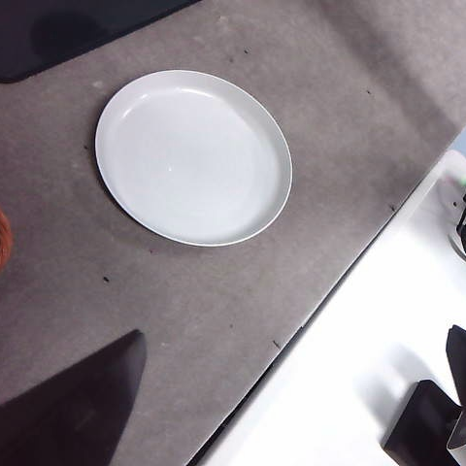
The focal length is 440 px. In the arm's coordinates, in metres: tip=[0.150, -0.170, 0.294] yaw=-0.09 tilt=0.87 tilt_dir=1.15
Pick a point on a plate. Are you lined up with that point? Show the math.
Plate: pixel (194, 155)
Going straight down, the gripper lands at: (177, 410)
Offset right in the picture: about -0.011 m, after correcting for the viewing angle (in raw pixels, the point is right of the landing spot)
Offset up in the picture: about 0.232 m
Picture right, in the arm's axes = (cos(yaw), sin(yaw)) = (cos(-0.09), sin(-0.09)) = (0.996, -0.090)
Picture up, in the arm's axes = (-sin(yaw), cos(yaw)) = (0.090, 0.996)
Move = offset right * picture right + offset up * picture up = -0.011 * (0.996, -0.090) + 0.232 * (0.090, 0.996) = (0.010, 0.232) m
New position = tip + move = (0.150, -0.170) + (0.010, 0.232) = (0.160, 0.062) m
Length of the move = sqrt(0.010^2 + 0.232^2) = 0.232 m
Lined up (within 0.02 m)? 0.232 >= 0.02, so no
